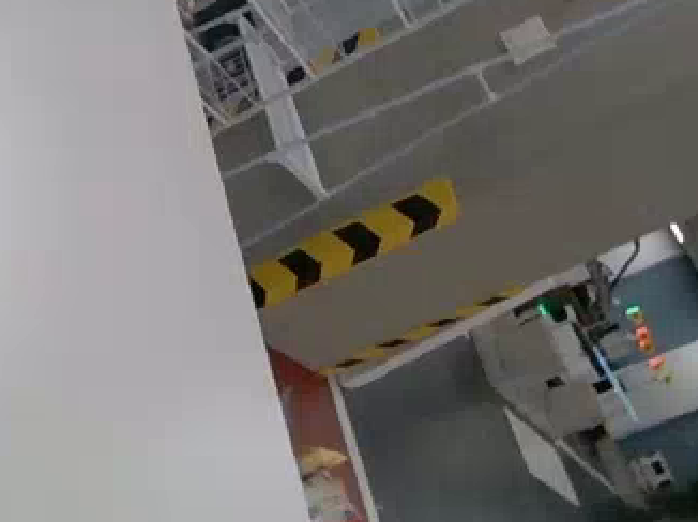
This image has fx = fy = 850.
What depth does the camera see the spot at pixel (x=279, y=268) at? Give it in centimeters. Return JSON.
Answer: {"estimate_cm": 251.5}
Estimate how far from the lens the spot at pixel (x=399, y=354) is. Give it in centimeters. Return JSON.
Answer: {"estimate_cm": 325.2}
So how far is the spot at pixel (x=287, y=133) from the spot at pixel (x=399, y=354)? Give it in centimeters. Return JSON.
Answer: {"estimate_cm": 121.1}
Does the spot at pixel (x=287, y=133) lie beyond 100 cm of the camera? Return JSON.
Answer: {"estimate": true}
